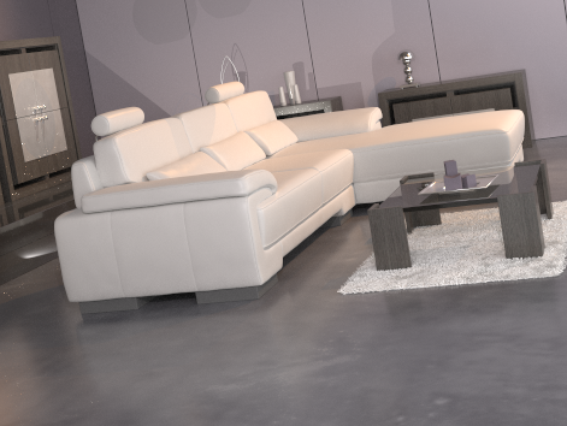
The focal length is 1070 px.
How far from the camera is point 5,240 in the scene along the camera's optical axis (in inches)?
232

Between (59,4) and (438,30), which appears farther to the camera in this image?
(59,4)

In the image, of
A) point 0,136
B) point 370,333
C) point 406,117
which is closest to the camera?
point 370,333

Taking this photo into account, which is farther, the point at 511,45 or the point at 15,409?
the point at 511,45

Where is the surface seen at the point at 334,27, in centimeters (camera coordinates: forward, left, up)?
(846, -40, 149)

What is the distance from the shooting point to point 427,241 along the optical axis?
16.7 feet

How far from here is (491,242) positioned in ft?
15.8

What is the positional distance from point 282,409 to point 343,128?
12.5 ft

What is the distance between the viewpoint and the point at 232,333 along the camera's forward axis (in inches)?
160

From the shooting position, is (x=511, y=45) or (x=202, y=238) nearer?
(x=202, y=238)

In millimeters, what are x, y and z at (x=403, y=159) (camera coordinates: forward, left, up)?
(6048, -681, 305)

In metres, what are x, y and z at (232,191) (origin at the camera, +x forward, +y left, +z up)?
(4.43, 0.21, 0.09)

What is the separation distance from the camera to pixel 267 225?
4.58m

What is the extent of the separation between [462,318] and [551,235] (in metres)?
1.18

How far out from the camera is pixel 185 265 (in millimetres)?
4562

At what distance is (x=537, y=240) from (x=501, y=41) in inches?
158

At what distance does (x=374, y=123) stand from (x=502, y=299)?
2.99 meters

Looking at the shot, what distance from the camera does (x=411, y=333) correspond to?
12.1 ft

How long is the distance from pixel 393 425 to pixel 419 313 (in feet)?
3.52

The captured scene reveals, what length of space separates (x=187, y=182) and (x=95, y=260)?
0.56 metres

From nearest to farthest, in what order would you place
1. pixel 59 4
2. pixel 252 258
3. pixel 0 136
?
pixel 252 258 → pixel 0 136 → pixel 59 4

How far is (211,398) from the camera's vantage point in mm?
3342

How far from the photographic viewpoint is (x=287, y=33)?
859 cm
